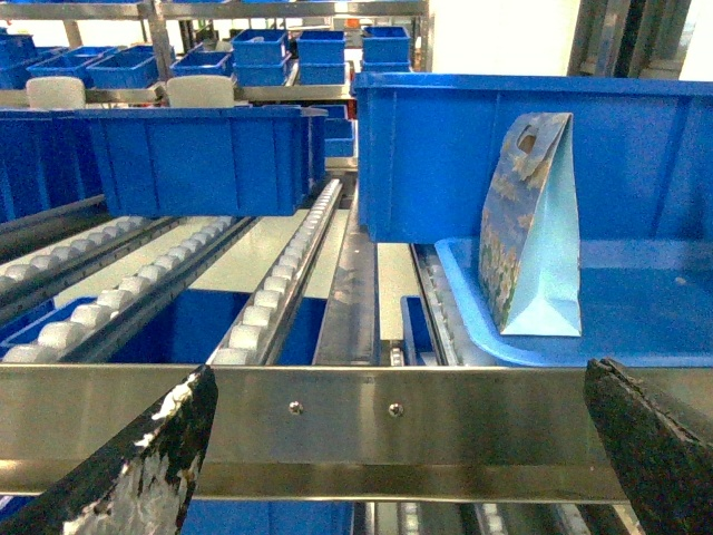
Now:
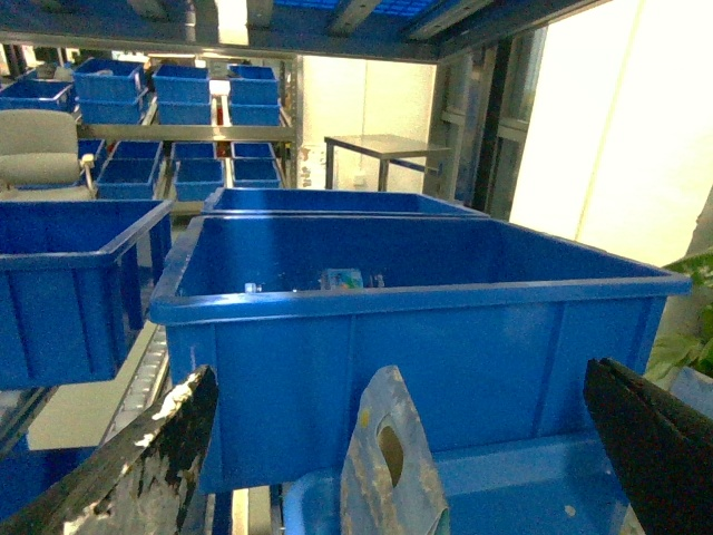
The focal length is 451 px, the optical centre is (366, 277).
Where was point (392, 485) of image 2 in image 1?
[531, 151]
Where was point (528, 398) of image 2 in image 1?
[648, 199]
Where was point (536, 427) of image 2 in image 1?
[655, 229]
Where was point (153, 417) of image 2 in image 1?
on the gripper
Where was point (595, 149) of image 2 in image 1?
out of view
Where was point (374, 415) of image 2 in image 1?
[515, 135]
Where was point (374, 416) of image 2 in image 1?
[515, 136]
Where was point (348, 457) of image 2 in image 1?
[491, 189]
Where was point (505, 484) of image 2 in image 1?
[620, 267]
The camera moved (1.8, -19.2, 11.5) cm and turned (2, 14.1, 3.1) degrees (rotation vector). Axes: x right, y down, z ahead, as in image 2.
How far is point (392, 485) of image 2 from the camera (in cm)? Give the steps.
Match in image 1: (531, 151)
Lens distortion: small
Corrected for the turn = (531, 151) rotated by (-2, -14.1, -3.1) degrees = (406, 169)
Shift in y = 169 - 485 = -316 px
Pixels from centre = 169 - 277 = -108 px
Depth = (focal length * move down - pixels from centre * move ahead) / shift = (451 * (-19.2) - (-108) * 11.5) / (-316) = (-8659.2 - (-1242)) / (-316) = -7417.2 / (-316) = 23.5 cm
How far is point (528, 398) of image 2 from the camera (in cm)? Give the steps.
Match in image 1: (648, 199)
Lens distortion: small
Corrected for the turn = (648, 199) rotated by (-2, -14.1, -3.1) degrees = (507, 212)
Shift in y = 212 - 398 = -186 px
Pixels from centre = 212 - 277 = -65 px
Depth = (focal length * move down - pixels from centre * move ahead) / shift = (451 * (-19.2) - (-65) * 11.5) / (-186) = (-8659.2 - (-747.5)) / (-186) = -7911.7 / (-186) = 42.5 cm
